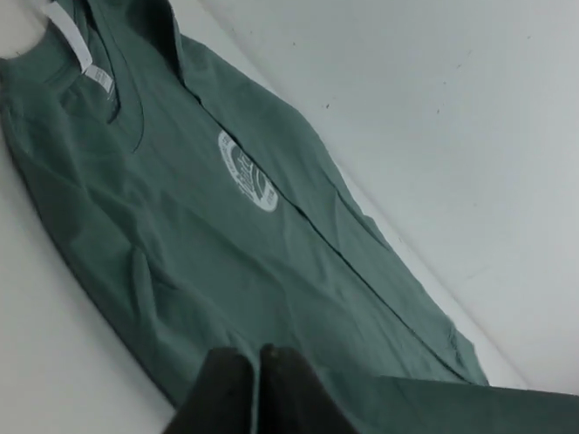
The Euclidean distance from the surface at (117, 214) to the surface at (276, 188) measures 11.4 inches.
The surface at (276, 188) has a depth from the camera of 28.1 inches.
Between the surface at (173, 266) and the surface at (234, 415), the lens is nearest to the surface at (234, 415).
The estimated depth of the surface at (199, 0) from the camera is 32.1 inches.
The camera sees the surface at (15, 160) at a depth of 15.5 inches.
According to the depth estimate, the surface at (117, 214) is 17.2 inches from the camera.
